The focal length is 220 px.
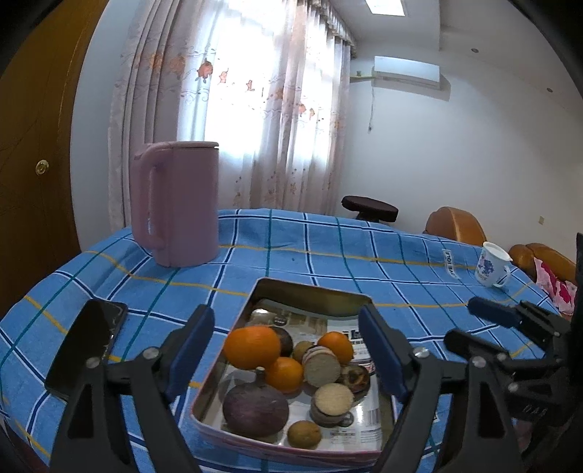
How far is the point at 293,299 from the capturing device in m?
0.288

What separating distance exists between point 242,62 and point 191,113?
47.1 cm

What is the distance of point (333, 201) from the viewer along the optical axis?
2.531 meters

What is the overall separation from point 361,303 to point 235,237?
0.305m

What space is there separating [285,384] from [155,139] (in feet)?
3.236

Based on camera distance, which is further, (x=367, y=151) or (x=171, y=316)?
(x=367, y=151)

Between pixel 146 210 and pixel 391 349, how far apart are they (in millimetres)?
326

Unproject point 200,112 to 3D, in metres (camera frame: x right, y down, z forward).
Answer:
(-0.398, -0.639, 0.850)

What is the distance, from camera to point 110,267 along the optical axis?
285mm

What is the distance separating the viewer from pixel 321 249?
46.8 cm

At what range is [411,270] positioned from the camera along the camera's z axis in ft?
1.447

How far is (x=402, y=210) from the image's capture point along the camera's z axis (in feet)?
7.664

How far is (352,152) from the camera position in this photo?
2430mm

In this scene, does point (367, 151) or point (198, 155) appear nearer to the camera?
point (198, 155)

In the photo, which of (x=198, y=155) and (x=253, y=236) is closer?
(x=198, y=155)

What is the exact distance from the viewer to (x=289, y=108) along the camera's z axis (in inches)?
54.47

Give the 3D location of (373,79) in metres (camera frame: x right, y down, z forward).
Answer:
(1.074, -2.052, 1.965)

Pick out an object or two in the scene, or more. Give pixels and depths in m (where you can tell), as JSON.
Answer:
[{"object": "big purple fruit", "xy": [255, 408], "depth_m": 0.123}, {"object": "pink jug", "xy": [177, 204], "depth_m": 0.322}, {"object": "tin", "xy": [310, 287], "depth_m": 0.274}, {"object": "mug", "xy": [492, 264]}, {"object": "phone", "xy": [87, 346]}]
